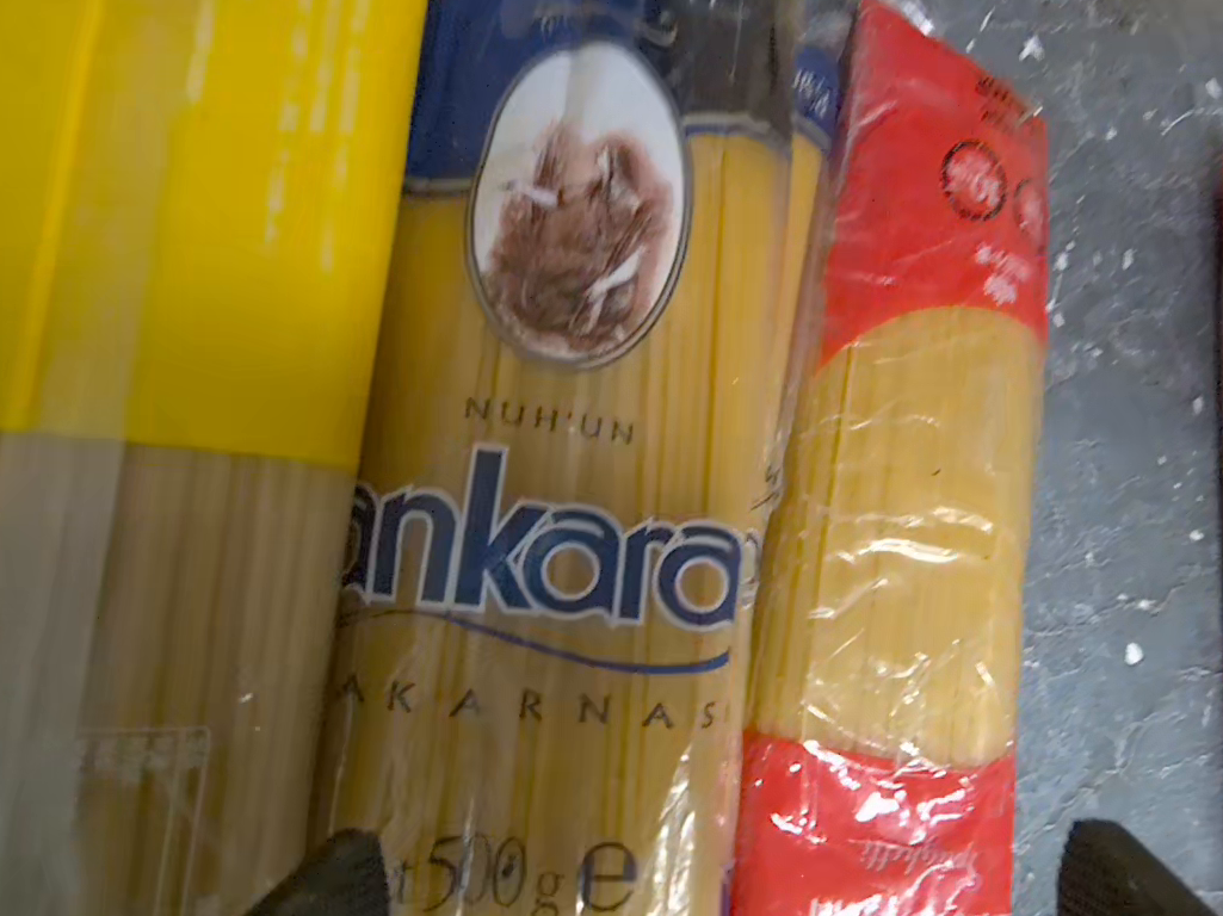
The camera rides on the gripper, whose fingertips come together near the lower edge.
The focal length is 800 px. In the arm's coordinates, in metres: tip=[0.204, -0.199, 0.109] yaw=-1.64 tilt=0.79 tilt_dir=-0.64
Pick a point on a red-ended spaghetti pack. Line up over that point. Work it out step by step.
Red-ended spaghetti pack: at (875, 839)
Going straight down, the gripper lands at: (607, 811)
Error right in the image ≈ 0.076 m
Error up in the image ≈ -0.021 m
Image right, in the arm's axes = (cos(yaw), sin(yaw)) = (cos(-1.64), sin(-1.64)) = (-0.069, -0.998)
Image up, in the arm's axes = (-sin(yaw), cos(yaw)) = (0.998, -0.069)
Move = error right × image right + error up × image up = 0.076 × (-0.069, -0.998) + (-0.021) × (0.998, -0.069) = (-0.026, -0.074) m
New position = tip + move = (0.204, -0.199) + (-0.026, -0.074) = (0.178, -0.273) m
Distance to move = √((-0.026)² + (-0.074)²) = 0.078 m
Lined up before moving (within 0.02 m)? 0.078 ≥ 0.02, so no
